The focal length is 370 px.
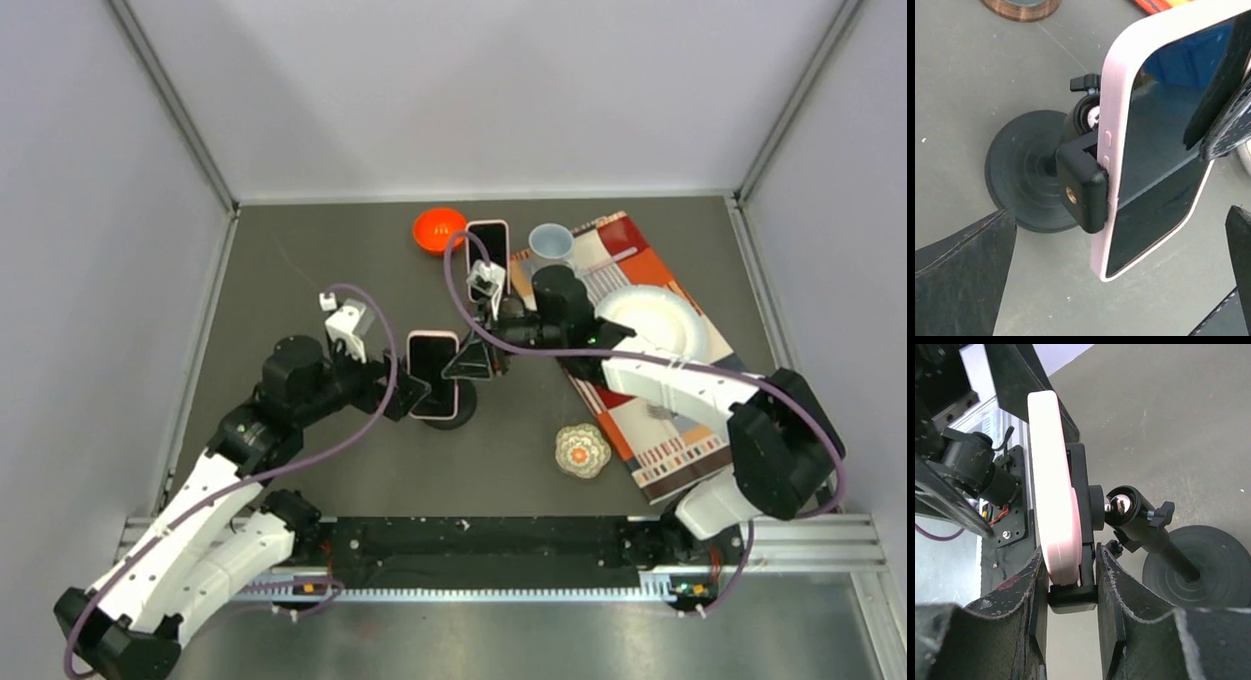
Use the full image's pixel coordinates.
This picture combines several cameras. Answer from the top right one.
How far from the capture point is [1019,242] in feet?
1.068

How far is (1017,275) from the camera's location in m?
0.319

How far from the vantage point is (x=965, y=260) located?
0.107 m

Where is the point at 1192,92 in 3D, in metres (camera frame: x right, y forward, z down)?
(0.040, 0.131, -0.028)

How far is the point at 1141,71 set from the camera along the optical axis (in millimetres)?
106

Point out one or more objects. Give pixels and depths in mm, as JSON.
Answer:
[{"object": "phone", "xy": [1169, 133], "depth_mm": 140}]

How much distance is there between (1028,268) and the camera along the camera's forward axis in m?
0.322

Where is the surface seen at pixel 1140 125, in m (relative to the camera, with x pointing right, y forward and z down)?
(0.020, 0.125, -0.015)

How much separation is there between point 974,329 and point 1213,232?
0.324m

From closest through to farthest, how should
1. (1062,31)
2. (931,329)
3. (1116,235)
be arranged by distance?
(931,329), (1116,235), (1062,31)

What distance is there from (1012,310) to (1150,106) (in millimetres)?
249

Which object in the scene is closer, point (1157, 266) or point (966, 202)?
point (966, 202)

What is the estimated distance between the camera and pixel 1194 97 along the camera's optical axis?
0.134 meters

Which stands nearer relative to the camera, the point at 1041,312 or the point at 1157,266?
the point at 1041,312

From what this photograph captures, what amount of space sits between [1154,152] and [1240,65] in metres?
0.048

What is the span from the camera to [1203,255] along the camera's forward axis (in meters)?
0.375

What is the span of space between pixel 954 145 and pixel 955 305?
248mm

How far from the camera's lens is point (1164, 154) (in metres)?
0.149
